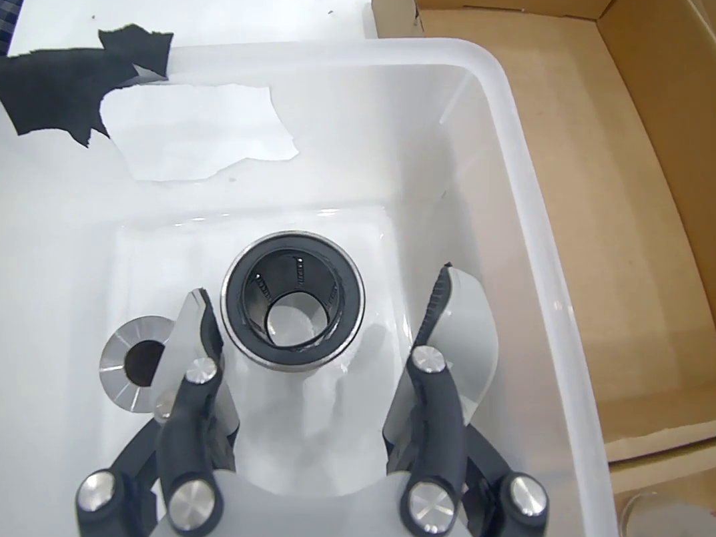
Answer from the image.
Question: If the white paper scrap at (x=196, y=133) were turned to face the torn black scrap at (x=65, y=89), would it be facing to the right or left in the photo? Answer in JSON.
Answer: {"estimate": "left"}

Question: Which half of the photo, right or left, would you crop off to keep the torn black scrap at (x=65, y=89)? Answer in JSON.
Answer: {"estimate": "right"}

